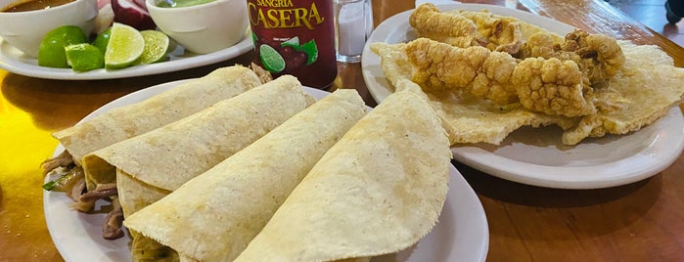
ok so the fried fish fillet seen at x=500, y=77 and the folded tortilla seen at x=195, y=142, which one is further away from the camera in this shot fried fish fillet
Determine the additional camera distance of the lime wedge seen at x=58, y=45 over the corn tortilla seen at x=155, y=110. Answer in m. 0.141
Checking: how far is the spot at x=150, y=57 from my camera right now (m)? 0.592
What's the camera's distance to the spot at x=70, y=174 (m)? 0.419
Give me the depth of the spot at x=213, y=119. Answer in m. 0.421
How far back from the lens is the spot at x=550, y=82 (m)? 0.452
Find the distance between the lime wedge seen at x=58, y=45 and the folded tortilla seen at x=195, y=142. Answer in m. 0.253
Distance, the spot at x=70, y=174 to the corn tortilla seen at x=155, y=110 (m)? 0.065
